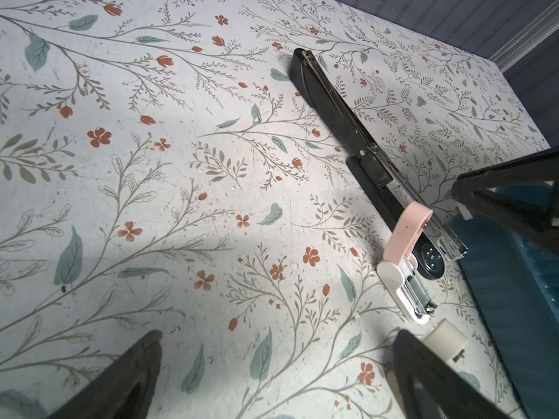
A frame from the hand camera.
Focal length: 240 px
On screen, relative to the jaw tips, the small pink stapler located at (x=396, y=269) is higher.
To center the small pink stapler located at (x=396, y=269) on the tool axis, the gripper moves 11 cm right and 5 cm down.
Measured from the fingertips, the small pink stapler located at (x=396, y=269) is 16 cm away.
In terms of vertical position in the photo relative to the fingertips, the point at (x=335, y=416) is further down.
